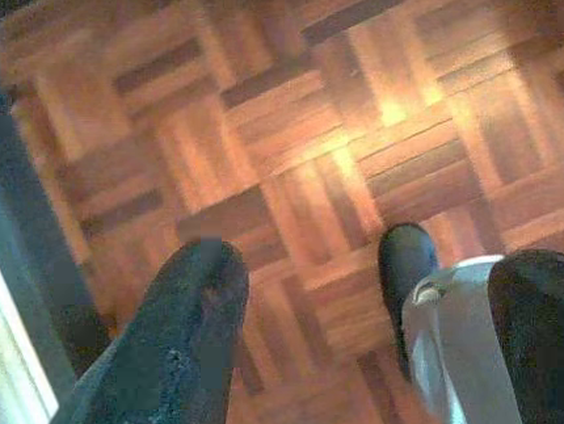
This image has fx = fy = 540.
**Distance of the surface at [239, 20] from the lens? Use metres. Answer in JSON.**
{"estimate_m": 0.683}

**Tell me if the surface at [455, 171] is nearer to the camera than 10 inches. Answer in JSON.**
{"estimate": false}

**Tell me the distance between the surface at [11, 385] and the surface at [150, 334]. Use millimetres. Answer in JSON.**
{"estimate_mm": 659}

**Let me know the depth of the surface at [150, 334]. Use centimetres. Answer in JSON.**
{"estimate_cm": 6.9}

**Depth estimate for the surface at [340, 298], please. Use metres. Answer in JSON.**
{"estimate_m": 0.671}

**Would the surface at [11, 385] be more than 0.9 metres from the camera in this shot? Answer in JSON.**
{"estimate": false}

